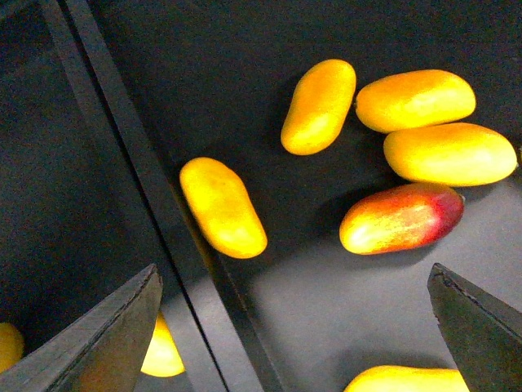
Query: Does the width of the yellow mango located at (222,207) exceed 3.2 cm? True or false?
Result: True.
Query: The length of the red-and-orange mango located at (401,217) is what, in cm? A rough figure will do. Number only.
Result: 12
Query: Determine whether the red-and-orange mango located at (401,217) is wider than 10 cm. True or false?
Result: False.
Query: Estimate the physical length of the yellow mango located at (222,207) from the picture. Use cm. A rough figure will do. Number only.
Result: 12
Query: I need to know which is nearer the camera, the black divider located at (139,163) or the red-and-orange mango located at (401,217).
Result: red-and-orange mango
